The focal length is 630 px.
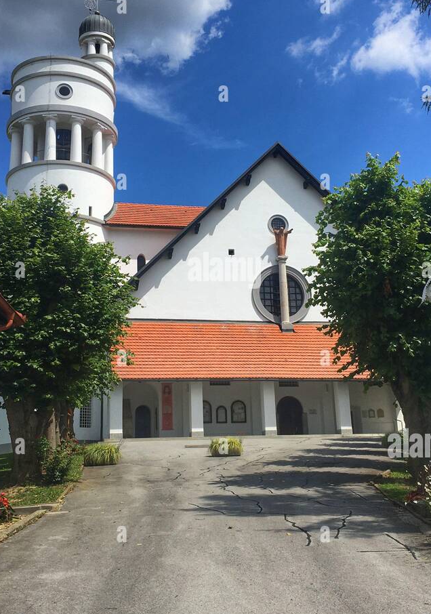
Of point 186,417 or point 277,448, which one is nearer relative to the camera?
point 277,448

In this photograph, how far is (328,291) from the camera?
56.3 feet

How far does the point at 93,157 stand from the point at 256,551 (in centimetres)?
3062

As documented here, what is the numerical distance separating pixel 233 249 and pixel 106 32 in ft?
63.9

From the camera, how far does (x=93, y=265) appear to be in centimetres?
1856

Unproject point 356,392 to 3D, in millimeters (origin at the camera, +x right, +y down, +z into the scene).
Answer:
(7417, 4507, 32930)

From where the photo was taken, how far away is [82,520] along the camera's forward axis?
1251 cm

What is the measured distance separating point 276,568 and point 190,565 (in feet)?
3.95

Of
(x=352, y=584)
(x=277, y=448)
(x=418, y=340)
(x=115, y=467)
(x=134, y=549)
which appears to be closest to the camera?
(x=352, y=584)

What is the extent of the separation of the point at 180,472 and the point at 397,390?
6.77 meters

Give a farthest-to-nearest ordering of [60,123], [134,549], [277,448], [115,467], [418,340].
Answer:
[60,123], [277,448], [115,467], [418,340], [134,549]

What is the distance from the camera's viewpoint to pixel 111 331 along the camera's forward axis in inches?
724

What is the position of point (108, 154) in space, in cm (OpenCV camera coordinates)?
(-649, -921, 3790)

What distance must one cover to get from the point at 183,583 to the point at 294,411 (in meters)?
26.1

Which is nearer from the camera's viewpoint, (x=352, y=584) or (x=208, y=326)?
(x=352, y=584)

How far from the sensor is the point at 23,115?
3539cm

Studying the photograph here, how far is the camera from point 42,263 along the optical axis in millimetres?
17690

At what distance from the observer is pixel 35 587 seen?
7.92 m

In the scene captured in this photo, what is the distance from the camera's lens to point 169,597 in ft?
23.9

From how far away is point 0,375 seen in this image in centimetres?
1720

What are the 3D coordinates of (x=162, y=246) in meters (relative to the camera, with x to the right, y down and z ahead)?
(-3.42, -3.92, 40.37)

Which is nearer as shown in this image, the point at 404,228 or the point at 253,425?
the point at 404,228

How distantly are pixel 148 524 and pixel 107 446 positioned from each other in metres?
10.6
